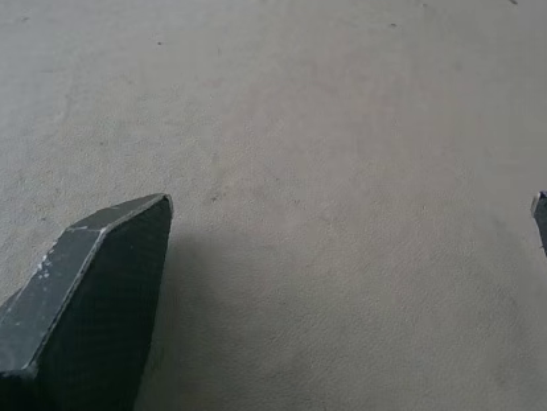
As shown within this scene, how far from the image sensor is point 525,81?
0.153m

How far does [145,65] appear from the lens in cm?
14.5

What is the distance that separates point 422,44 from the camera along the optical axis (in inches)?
6.38

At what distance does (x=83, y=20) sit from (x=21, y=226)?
0.077 metres

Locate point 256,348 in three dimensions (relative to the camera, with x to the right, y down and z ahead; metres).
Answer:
(-0.003, 0.026, 0.095)

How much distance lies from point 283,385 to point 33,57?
0.365 feet

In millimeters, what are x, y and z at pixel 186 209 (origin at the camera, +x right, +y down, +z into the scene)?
(-19, 1, 115)

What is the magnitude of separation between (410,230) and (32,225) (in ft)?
0.260

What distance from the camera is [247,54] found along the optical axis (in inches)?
5.97

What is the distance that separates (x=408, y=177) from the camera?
0.406ft

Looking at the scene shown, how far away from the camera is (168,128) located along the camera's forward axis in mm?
130

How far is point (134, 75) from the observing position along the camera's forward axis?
0.142 meters

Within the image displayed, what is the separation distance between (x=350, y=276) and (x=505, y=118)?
0.236 ft

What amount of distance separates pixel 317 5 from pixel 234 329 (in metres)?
0.120

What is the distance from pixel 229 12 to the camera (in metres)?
0.165

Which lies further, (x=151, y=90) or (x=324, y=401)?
(x=151, y=90)

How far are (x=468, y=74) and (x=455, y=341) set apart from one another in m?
0.090

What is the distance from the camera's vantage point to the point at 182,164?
12.3cm

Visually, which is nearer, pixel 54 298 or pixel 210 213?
pixel 54 298

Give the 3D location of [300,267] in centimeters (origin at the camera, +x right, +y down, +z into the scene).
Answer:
(0.6, 1.2, 10.6)

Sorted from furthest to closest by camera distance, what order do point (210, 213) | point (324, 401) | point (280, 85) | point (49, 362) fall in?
1. point (280, 85)
2. point (210, 213)
3. point (324, 401)
4. point (49, 362)

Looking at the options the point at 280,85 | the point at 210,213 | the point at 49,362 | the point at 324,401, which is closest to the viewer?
the point at 49,362
